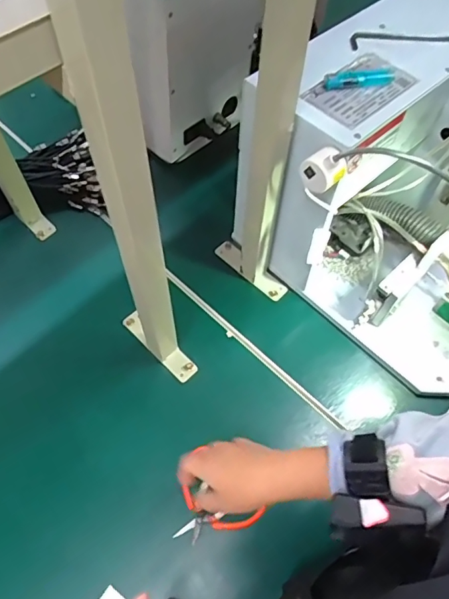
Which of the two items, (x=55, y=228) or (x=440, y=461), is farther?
(x=55, y=228)

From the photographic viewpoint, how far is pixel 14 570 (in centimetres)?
55.8

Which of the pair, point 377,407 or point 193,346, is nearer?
point 193,346

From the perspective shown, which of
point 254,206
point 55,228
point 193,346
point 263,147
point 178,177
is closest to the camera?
point 263,147

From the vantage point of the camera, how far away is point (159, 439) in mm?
626

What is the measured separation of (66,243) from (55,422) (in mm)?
276

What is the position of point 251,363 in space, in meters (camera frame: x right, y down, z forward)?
(0.037, 0.088, 0.655)

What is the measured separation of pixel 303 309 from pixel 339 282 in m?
0.07

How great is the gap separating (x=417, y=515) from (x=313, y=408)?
0.27 meters

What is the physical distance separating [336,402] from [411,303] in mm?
186

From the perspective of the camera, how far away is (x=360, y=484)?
392 millimetres

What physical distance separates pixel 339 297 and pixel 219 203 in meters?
0.25

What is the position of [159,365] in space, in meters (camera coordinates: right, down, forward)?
(-0.089, 0.090, 0.648)

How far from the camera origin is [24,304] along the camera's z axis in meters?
0.70

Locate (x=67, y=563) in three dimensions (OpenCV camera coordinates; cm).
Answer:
(-18.8, 31.6, 57.1)

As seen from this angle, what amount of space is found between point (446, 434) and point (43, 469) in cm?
47.8

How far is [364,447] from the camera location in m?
0.40

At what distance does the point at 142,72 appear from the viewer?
2.364 ft

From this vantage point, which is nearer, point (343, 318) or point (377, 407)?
point (343, 318)

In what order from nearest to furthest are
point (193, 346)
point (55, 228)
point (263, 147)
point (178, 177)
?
point (263, 147)
point (193, 346)
point (55, 228)
point (178, 177)

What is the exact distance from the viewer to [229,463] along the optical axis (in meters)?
0.49

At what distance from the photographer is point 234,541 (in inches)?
24.27

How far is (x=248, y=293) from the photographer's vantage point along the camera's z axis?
71.0cm
